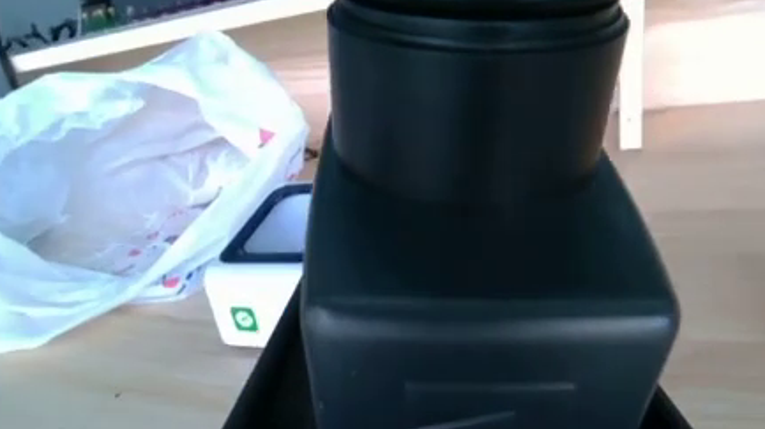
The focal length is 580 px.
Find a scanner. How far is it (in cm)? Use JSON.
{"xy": [265, 269], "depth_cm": 33.9}
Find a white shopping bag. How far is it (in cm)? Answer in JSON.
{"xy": [96, 189], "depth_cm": 63.6}
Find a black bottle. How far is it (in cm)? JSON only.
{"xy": [477, 313], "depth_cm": 5.5}
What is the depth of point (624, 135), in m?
0.502
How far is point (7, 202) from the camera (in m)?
0.539
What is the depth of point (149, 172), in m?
0.661
